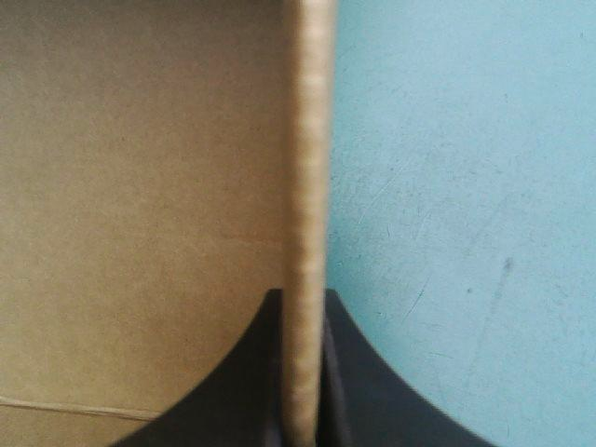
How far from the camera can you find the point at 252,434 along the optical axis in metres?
0.06

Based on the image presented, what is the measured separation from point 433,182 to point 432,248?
0.182 feet

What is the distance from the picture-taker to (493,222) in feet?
1.24

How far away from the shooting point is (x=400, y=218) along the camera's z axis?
1.266ft

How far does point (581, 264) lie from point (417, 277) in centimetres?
12.5

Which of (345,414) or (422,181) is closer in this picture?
(345,414)

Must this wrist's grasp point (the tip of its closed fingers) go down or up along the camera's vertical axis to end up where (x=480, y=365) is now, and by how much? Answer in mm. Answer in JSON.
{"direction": "down", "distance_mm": 93}

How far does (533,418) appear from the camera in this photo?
1.120 feet

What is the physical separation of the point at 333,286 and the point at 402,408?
0.31 meters

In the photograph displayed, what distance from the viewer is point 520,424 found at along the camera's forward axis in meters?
0.34

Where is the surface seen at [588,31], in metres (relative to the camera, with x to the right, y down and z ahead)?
(0.255, -0.149, 0.406)

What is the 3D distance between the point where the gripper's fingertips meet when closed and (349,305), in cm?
26.0

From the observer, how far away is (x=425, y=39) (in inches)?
16.57

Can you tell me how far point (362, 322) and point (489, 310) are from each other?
0.10m

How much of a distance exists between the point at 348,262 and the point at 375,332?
0.195 ft

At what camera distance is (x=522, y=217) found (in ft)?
1.23

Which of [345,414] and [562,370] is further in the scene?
[562,370]

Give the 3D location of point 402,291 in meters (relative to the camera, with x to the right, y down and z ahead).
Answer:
(0.086, 0.073, 0.372)

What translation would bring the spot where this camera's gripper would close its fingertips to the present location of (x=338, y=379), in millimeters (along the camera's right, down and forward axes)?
(6, -2, -43)

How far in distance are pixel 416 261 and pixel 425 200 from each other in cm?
5.2

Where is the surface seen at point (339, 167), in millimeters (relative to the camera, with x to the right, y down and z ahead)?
(37, -30, 402)

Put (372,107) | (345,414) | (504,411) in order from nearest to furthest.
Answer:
(345,414) < (504,411) < (372,107)

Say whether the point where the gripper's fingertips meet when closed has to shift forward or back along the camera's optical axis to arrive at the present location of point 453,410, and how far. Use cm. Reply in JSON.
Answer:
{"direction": "forward", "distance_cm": 22.6}

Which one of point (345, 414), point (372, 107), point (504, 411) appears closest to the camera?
point (345, 414)

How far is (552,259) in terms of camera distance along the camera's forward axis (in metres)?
0.37

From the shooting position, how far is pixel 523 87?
1.315ft
